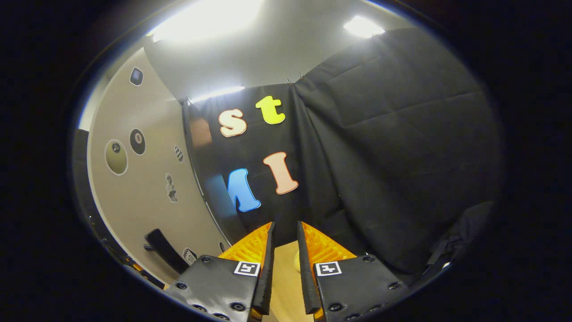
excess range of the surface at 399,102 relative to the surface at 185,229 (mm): 328
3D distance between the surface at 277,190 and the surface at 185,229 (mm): 778
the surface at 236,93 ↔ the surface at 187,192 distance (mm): 1031
